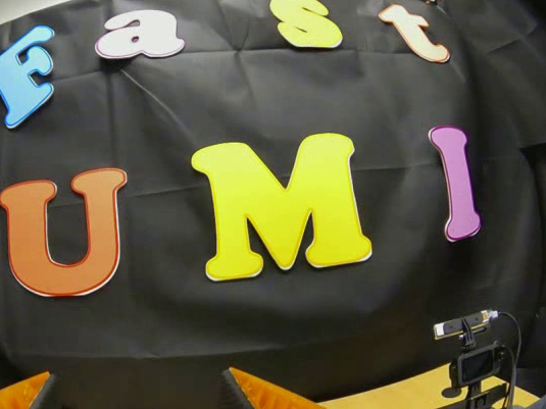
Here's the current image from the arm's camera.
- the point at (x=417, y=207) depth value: 649 mm
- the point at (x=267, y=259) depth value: 608 mm
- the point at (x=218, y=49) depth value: 781 mm
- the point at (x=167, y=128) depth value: 674 mm
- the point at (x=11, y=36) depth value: 690 mm
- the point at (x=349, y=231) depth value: 642 mm
